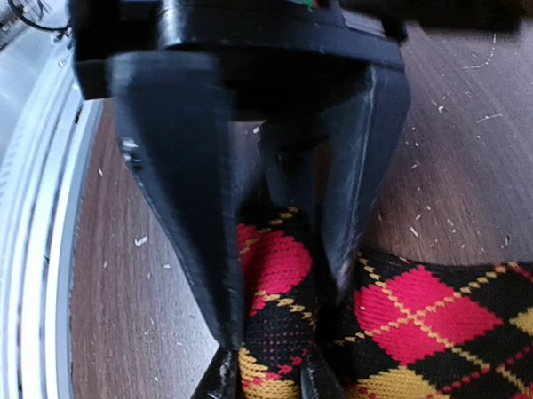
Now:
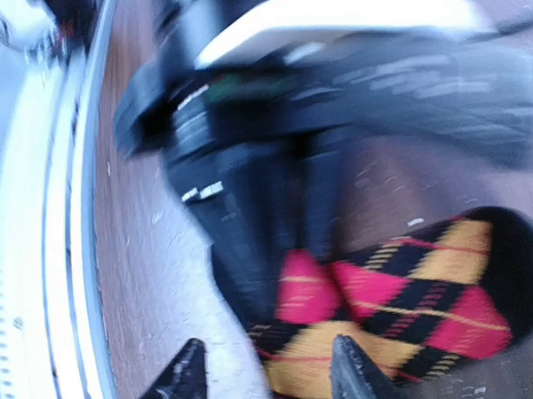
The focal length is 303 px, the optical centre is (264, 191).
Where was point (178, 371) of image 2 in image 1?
on the gripper
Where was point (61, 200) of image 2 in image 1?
[50, 199]
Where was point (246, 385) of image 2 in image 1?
out of view
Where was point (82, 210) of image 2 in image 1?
[66, 215]
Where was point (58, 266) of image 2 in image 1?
[35, 274]
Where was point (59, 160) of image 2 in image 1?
[56, 152]
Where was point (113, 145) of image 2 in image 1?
[110, 142]
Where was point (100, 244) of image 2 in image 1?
[78, 259]
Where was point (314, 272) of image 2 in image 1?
moved
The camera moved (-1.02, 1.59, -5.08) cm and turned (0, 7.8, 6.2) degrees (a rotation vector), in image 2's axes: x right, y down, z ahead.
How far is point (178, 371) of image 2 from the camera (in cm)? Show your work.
Match in image 1: it moves with the camera, so can't triangulate
Depth by eye: about 6.9 cm
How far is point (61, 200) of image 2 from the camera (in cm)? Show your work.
Match in image 1: (50, 199)
Lens distortion: too large to triangulate
Depth by eye: about 20.7 cm
